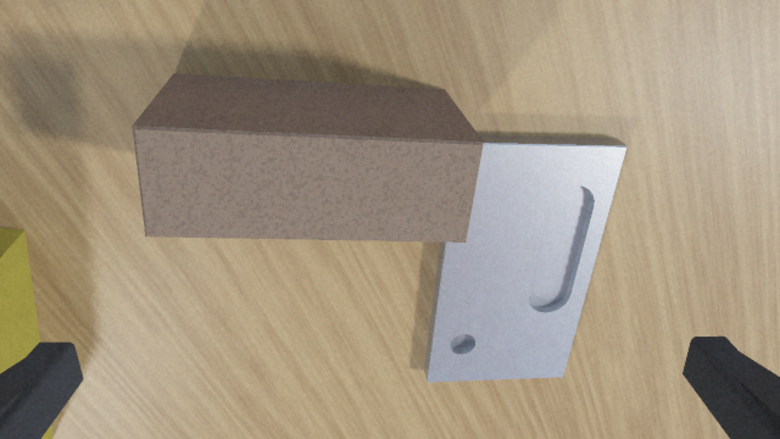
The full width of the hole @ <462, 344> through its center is 12mm.
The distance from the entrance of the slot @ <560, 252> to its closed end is 4mm.
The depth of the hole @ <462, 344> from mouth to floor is 5mm.
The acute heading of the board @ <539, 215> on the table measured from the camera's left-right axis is 86°.
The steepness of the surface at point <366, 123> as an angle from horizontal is 90°.
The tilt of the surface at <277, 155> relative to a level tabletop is 0°.
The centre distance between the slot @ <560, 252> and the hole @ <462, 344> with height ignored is 63mm.
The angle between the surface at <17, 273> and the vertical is 0°.
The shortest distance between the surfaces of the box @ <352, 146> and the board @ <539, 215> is 6mm.
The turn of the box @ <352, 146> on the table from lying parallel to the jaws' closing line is 5°.
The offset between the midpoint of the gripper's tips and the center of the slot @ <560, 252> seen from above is 114mm.
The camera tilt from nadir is 29°.
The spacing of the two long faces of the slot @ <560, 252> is 20mm.
